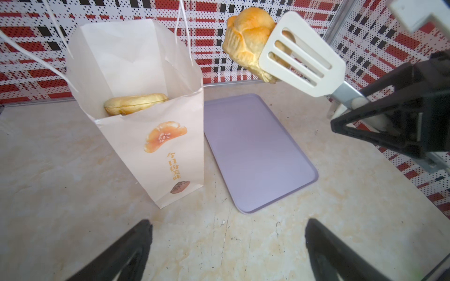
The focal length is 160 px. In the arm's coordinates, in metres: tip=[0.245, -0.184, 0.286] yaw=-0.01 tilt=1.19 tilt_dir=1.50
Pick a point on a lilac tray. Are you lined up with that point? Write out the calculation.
Lilac tray: pixel (266, 168)
Where the gripper would land if lowered vertically: (207, 269)
Error right in the picture ≈ 0.150 m
Error up in the picture ≈ 0.212 m
Picture right, in the arm's axes = (cos(yaw), sin(yaw)) = (cos(-0.01), sin(-0.01)) = (1.000, -0.010)
Picture up, in the arm's axes = (-sin(yaw), cos(yaw)) = (0.010, 1.000)
Move = error right · picture right + error up · picture up = 0.150 · (1.000, -0.010) + 0.212 · (0.010, 1.000) = (0.152, 0.210) m
Target = tip + move = (0.245, -0.184) + (0.152, 0.210) = (0.397, 0.026) m
Distance to move = √(0.152² + 0.210²) = 0.259 m
Lined up (within 0.02 m)? 0.259 ≥ 0.02, so no
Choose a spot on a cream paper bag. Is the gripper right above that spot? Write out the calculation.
Cream paper bag: pixel (132, 57)
Where the gripper would land if lowered vertically: (207, 269)
Error right in the picture ≈ -0.177 m
Error up in the picture ≈ 0.289 m
Picture right, in the arm's axes = (cos(yaw), sin(yaw)) = (cos(-0.01), sin(-0.01)) = (1.000, -0.010)
Picture up, in the arm's axes = (-sin(yaw), cos(yaw)) = (0.010, 1.000)
Move = error right · picture right + error up · picture up = -0.177 · (1.000, -0.010) + 0.289 · (0.010, 1.000) = (-0.174, 0.291) m
Target = tip + move = (0.245, -0.184) + (-0.174, 0.291) = (0.071, 0.107) m
Distance to move = √((-0.174)² + 0.291²) = 0.339 m
Lined up (within 0.02 m)? 0.339 ≥ 0.02, so no
